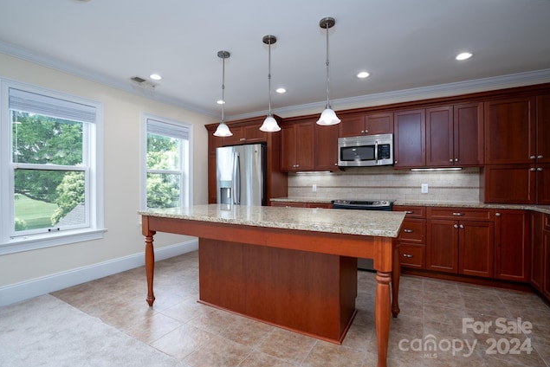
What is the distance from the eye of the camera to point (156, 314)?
7.65ft

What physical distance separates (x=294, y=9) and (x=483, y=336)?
2862mm

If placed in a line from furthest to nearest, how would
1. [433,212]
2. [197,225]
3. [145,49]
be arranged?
[433,212]
[145,49]
[197,225]

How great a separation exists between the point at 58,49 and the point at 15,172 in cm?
129

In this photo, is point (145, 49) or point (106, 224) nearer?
point (145, 49)

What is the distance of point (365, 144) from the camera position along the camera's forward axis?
12.3 feet

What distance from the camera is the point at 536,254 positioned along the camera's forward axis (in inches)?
105

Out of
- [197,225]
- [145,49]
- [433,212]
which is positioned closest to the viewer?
[197,225]

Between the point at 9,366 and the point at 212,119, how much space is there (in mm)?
4108

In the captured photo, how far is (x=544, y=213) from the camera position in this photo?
8.16ft

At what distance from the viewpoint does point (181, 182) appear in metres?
4.48

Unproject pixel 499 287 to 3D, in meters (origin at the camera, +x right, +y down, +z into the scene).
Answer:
(2.47, 1.15, 2.94)

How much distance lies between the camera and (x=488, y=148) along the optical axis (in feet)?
10.2

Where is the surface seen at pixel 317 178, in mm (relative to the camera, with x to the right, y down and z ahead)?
(711, -80, 4458)

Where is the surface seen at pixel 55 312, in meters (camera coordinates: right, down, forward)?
(-1.96, 1.15, 2.37)

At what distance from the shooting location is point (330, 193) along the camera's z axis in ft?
14.2

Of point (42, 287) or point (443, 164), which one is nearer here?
point (42, 287)

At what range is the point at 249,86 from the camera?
3.60m

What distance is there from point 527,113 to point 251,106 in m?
3.64

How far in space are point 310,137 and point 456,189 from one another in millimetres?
2126

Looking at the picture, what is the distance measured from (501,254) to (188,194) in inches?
169

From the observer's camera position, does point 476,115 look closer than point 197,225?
No

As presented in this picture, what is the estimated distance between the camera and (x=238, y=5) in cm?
199
